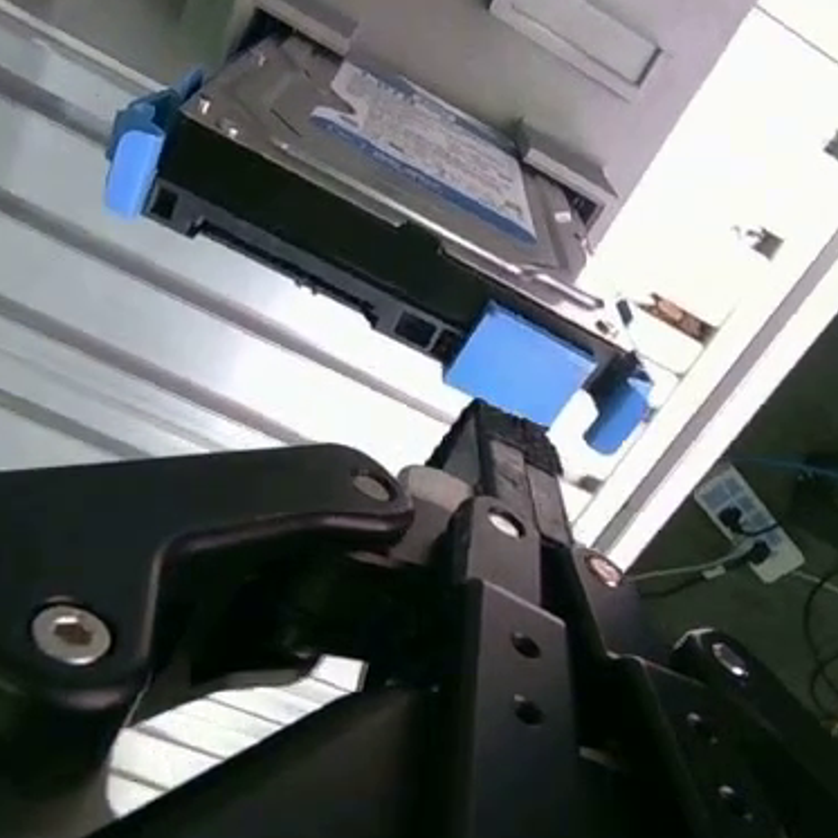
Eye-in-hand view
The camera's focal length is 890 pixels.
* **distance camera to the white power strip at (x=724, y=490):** 135 cm
